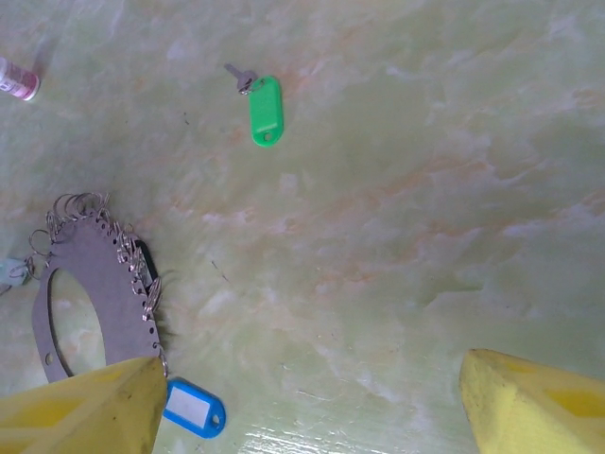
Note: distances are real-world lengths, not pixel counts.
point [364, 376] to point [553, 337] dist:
3.4 inches
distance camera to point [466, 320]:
6.6 inches
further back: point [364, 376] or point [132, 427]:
point [364, 376]
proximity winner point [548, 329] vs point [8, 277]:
point [548, 329]
